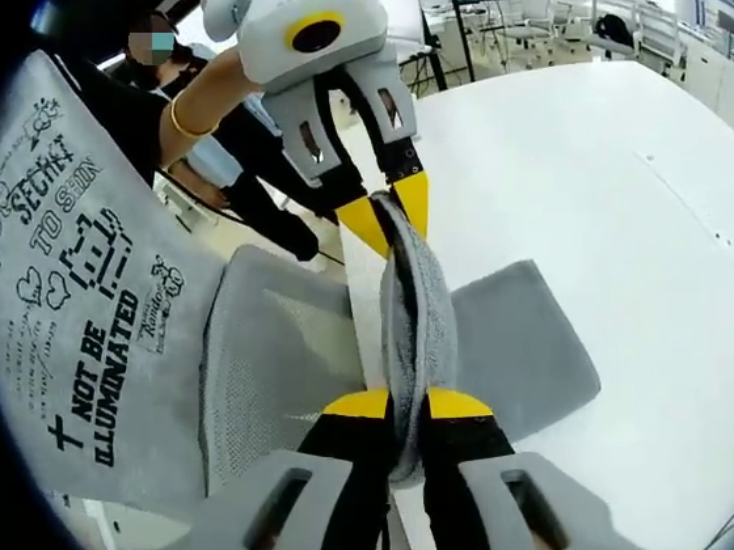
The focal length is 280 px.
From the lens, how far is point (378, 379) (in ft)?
1.054

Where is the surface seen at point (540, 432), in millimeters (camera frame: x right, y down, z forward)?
(172, 168, 210)

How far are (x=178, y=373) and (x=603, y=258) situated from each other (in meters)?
0.490

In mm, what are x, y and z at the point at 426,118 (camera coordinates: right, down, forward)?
(133, -371, 570)

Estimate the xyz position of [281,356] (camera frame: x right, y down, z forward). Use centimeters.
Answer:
(-10.3, 9.7, 30.9)

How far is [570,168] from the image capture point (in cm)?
34.2

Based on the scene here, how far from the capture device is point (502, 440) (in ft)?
0.202

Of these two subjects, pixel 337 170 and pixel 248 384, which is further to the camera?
pixel 248 384

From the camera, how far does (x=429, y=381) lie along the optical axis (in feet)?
0.372

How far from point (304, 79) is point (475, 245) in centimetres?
30.1

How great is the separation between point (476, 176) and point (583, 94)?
0.443 metres

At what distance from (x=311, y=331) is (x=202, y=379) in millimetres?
159

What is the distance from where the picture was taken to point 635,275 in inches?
8.90

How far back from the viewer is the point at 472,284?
313mm

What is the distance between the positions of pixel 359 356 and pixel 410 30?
0.835 meters

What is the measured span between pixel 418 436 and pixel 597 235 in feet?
1.192

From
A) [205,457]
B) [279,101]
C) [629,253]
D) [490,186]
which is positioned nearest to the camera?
[279,101]

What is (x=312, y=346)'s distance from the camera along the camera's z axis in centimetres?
34.4

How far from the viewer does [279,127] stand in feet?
0.473

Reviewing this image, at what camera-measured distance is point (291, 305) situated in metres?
0.347

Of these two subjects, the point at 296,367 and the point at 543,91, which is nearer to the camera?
the point at 296,367

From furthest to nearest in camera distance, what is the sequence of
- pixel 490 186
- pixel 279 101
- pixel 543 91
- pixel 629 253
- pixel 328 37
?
pixel 543 91, pixel 490 186, pixel 629 253, pixel 279 101, pixel 328 37

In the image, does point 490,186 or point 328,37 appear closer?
point 328,37
